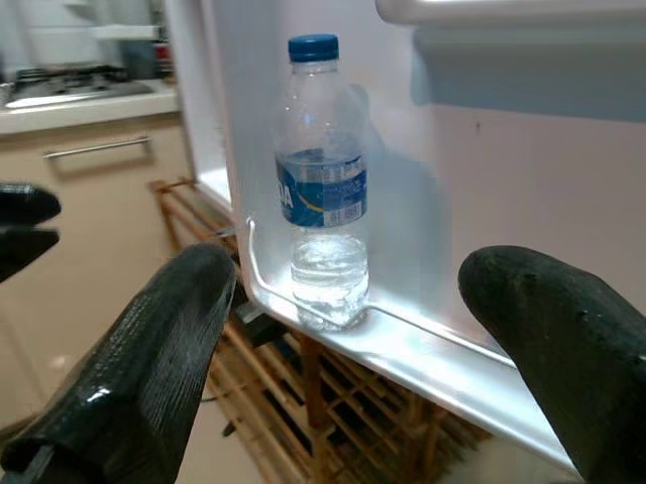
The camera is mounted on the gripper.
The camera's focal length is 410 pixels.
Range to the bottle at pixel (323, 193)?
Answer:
25.7 cm
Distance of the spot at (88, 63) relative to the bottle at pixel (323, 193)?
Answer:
103.4 cm
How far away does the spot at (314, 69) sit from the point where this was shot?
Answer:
23.2 cm
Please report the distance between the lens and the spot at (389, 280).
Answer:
32.3 cm
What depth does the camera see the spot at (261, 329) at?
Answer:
68.1 cm
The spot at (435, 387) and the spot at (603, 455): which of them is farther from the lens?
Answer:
The spot at (435, 387)
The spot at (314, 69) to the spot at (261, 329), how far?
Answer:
52.3 cm
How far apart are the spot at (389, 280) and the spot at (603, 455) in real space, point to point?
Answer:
25.7 cm
